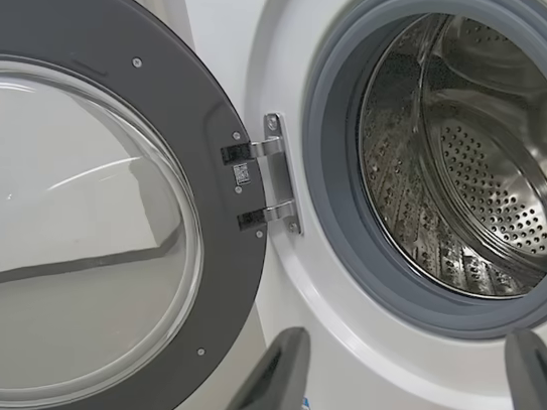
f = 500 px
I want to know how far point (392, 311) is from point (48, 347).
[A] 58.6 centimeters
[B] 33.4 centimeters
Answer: [B] 33.4 centimeters
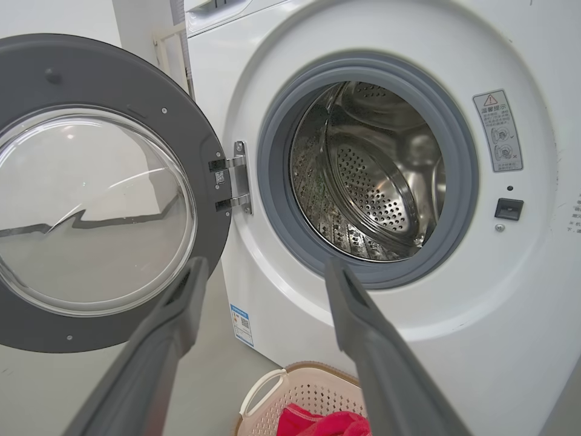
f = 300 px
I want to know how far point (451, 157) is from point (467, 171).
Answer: 2.2 centimeters.
